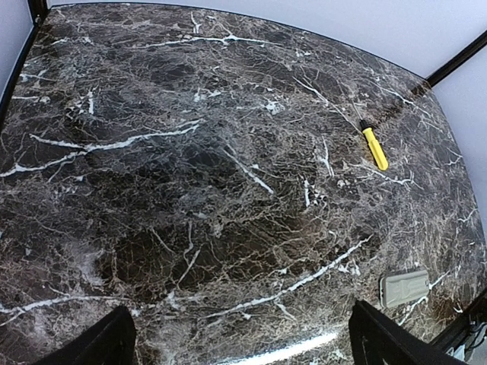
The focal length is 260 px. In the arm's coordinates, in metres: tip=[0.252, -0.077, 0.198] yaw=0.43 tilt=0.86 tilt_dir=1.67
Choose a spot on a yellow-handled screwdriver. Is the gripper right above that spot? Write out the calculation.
Yellow-handled screwdriver: pixel (374, 146)
Where the gripper would land: (181, 297)
Gap right in the image: about 0.323 m
Gap up in the image: about 0.235 m
Image right, in the arm's axes = (cos(yaw), sin(yaw)) = (cos(0.43), sin(0.43)) = (0.909, 0.417)
Image up, in the arm's axes = (-sin(yaw), cos(yaw)) = (-0.417, 0.909)
Move = gap right * image right + gap up * image up = 0.323 * (0.909, 0.417) + 0.235 * (-0.417, 0.909) = (0.196, 0.348) m
Goal = tip + move = (0.252, -0.077) + (0.196, 0.348) = (0.448, 0.271) m
Distance to move = sqrt(0.196^2 + 0.348^2) = 0.399 m
Lined up (within 0.02 m)? 0.399 >= 0.02, so no
